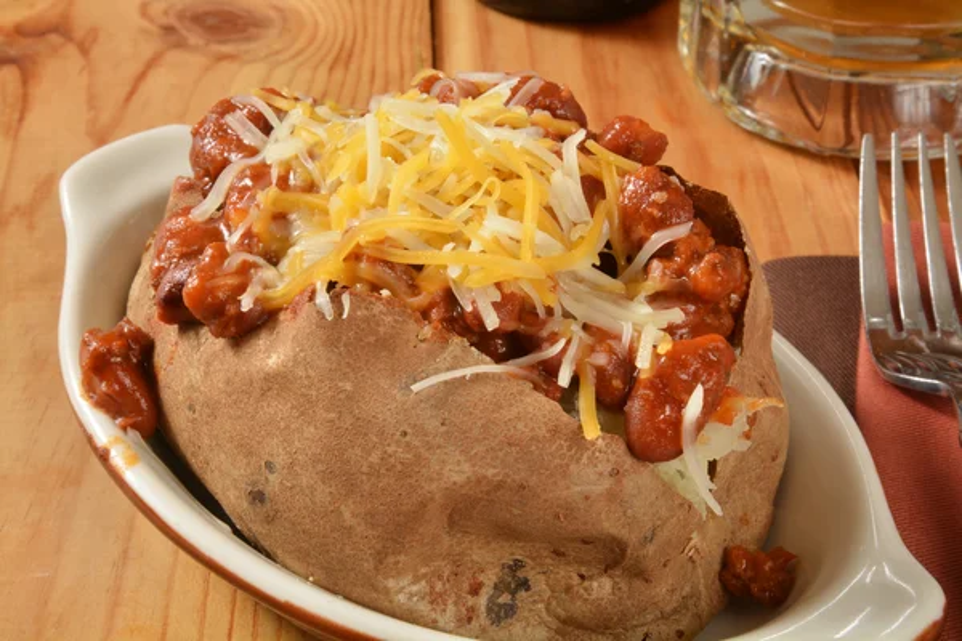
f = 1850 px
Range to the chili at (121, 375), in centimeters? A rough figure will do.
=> 29cm.
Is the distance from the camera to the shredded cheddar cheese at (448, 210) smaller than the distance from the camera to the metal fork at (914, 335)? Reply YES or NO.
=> YES.
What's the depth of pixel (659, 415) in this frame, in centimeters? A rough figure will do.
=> 25cm.
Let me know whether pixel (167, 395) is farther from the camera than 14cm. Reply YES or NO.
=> YES.
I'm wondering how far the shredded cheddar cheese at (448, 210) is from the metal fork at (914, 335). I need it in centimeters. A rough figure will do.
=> 13cm.
